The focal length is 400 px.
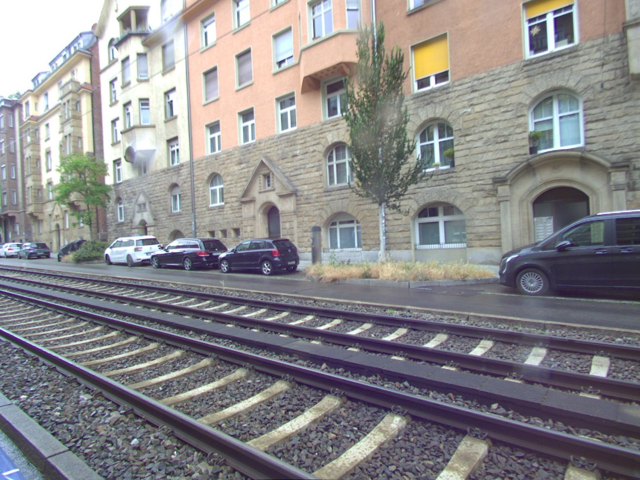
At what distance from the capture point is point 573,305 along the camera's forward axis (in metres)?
9.24

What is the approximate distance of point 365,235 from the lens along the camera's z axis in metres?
18.0

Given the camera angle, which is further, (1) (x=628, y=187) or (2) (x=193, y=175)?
(2) (x=193, y=175)

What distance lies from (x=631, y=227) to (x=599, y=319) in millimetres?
1995

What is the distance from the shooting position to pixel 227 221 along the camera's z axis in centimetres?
2377

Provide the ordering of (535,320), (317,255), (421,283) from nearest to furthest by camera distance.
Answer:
(535,320)
(421,283)
(317,255)

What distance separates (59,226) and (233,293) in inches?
1528

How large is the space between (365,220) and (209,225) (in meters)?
11.4

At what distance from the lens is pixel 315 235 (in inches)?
660

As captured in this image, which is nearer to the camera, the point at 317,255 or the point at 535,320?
the point at 535,320

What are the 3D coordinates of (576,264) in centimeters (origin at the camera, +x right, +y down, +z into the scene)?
(568, 52, 928)

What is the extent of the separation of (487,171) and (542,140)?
1.99 metres

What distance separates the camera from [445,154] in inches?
629

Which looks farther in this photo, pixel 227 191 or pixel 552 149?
pixel 227 191

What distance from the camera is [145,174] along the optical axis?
30657 mm

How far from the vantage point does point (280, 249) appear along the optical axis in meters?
15.8

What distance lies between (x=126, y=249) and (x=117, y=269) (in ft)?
3.86

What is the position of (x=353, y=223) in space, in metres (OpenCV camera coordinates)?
(1.57, -0.77, 18.86)

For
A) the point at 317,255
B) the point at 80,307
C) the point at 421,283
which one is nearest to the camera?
the point at 80,307

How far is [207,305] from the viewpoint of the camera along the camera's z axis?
9540 millimetres

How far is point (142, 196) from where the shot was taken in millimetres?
29434

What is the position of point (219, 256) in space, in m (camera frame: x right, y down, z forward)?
(-4.43, 0.70, 17.28)

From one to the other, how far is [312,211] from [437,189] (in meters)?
6.30
